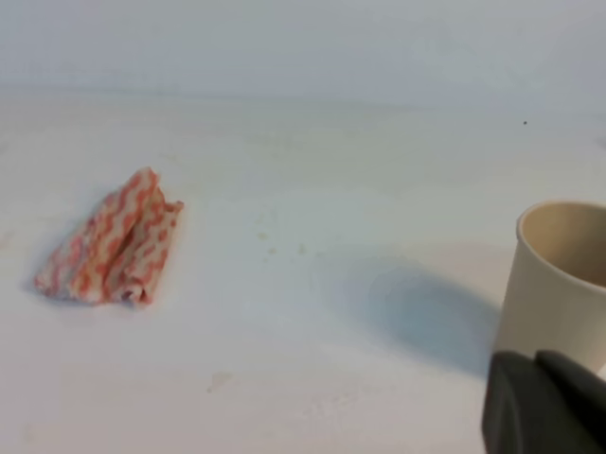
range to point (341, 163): 19 in
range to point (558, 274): 10 in
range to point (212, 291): 14 in
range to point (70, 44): 21 in
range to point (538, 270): 11 in
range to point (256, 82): 22 in
